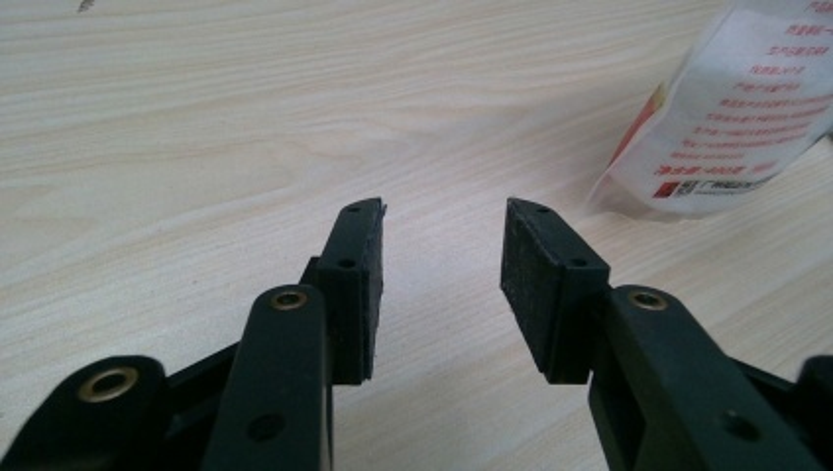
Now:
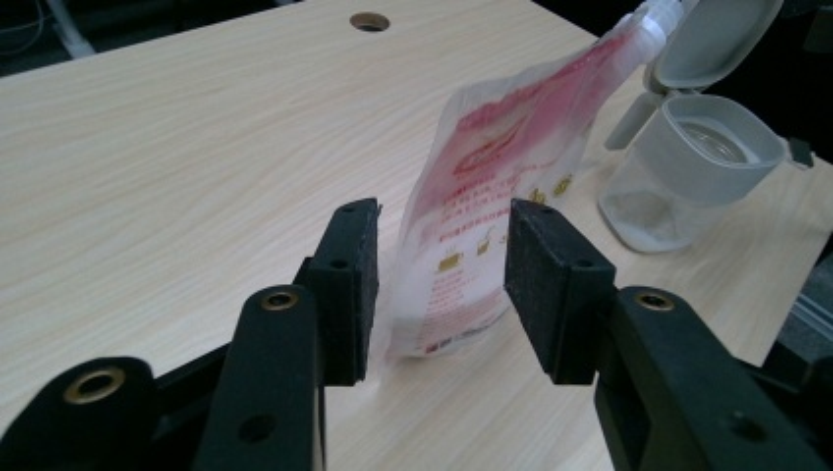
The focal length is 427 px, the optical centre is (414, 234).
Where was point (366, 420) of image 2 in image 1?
hidden
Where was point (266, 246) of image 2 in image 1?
[432, 51]
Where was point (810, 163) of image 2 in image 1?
out of view
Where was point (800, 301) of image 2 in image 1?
out of view
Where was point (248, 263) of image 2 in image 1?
[410, 62]
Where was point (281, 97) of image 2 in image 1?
out of view
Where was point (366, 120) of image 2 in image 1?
out of view
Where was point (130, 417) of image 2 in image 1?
on the gripper
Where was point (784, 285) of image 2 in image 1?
out of view
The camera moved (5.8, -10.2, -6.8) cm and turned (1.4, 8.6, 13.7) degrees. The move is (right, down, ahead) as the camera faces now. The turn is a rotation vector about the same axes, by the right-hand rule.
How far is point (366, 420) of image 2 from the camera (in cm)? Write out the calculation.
Same point in image 1: hidden, so can't triangulate
Depth by eye: about 24.5 cm
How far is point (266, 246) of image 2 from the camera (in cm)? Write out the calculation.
Same point in image 1: (432, 51)
Lens distortion: small
Without the rotation = (432, 51) rotated by (-1.4, -8.6, -13.7) degrees = (326, 70)
Disparity in y = 70 - 246 = -176 px
Pixels from centre = 70 - 234 = -164 px
Depth = (focal length * move down - pixels from centre * move ahead) / disparity = (427 * (-10.2) - (-164) * (-6.8)) / (-176) = (-4355.4 - 1115.2) / (-176) = -5470.6 / (-176) = 31.1 cm
